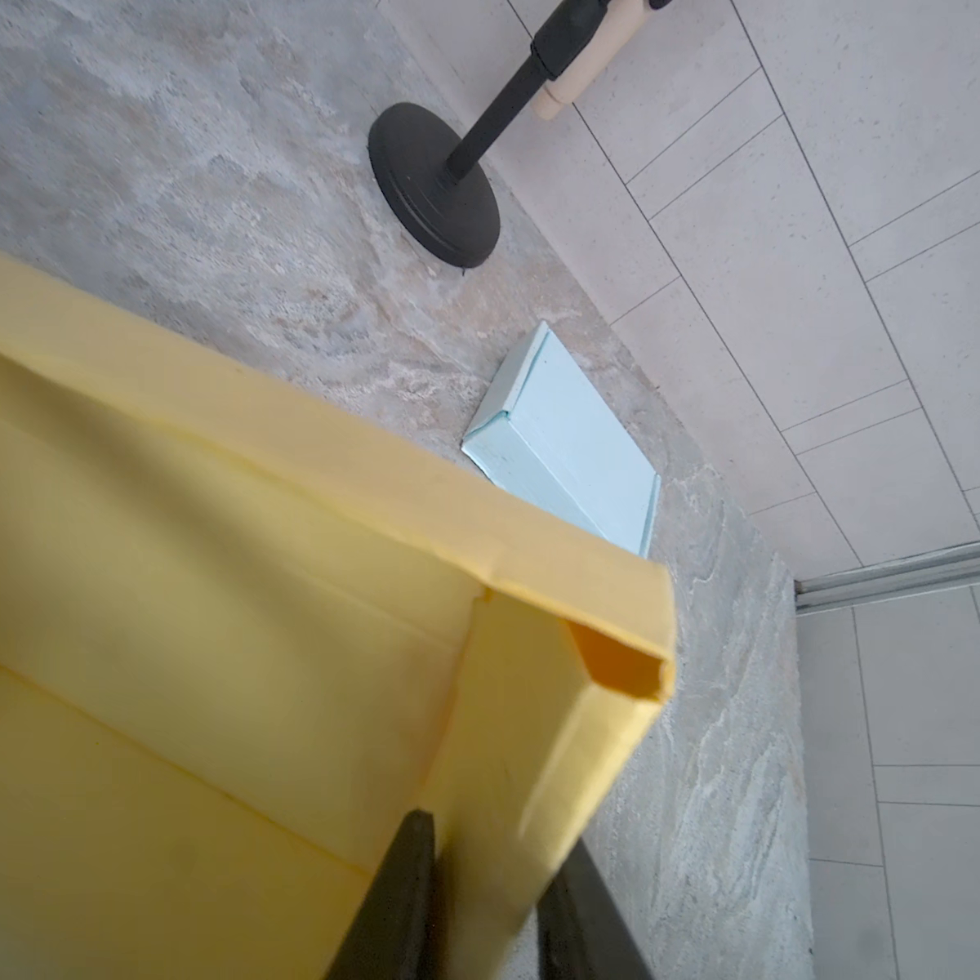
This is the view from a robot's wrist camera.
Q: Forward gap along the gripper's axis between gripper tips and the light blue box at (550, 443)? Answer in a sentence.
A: Along where the gripper points, the separation between its tips and the light blue box at (550, 443) is 28.1 cm.
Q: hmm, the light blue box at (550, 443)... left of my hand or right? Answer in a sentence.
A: Horizontally, the light blue box at (550, 443) is offset from the gripper to the right.
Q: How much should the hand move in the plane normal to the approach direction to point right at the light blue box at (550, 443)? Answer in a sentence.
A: To center the light blue box at (550, 443) on the tool axis, the gripper moves 5.2 cm right and 2.9 cm down.
